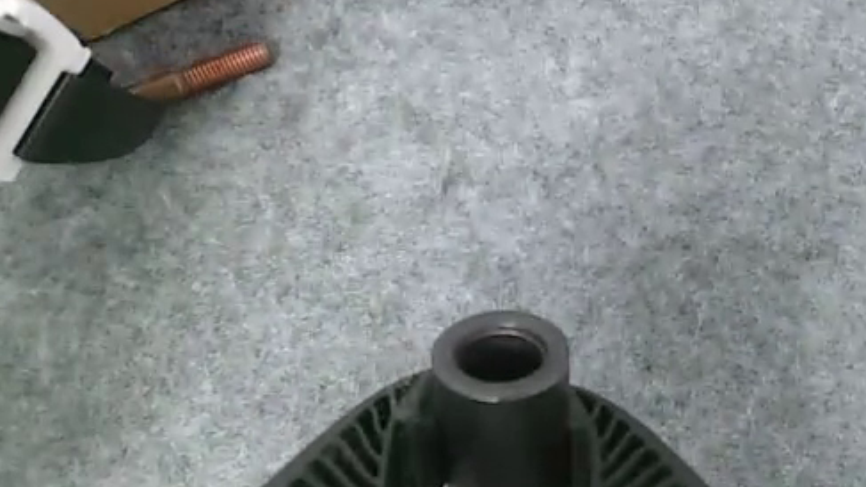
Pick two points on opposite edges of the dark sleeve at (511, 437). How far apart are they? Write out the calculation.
True size ≈ 2.0 cm
Edge pixels: (440, 444), (570, 433)
Size in the image = √((570 − 440)² + (444 − 433)²) = 130 px
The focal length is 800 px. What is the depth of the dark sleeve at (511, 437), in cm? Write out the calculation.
Distance from the camera = focal length × true size / size in the image = 800 × 2.0 / 130 = 12.3 cm
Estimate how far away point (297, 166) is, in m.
0.25
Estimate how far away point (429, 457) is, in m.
0.12
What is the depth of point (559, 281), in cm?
23.7
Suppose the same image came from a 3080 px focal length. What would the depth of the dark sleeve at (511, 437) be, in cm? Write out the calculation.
Distance from the camera = focal length × true size / size in the image = 3080 × 2.0 / 130 = 47.4 cm
